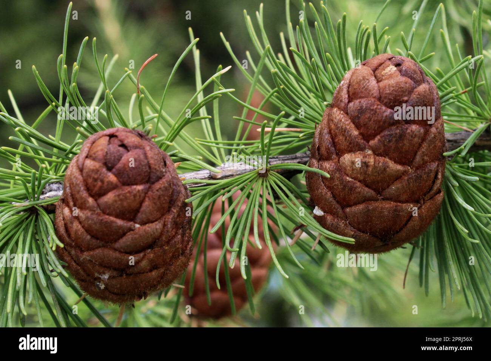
The physical width of the brown pine cone at x=379, y=157 comes out to 22 mm.
The length of the brown pine cone at x=379, y=157 is about 32 mm.
The estimated depth of the brown pine cone at x=379, y=157 from the camera is 117 mm.
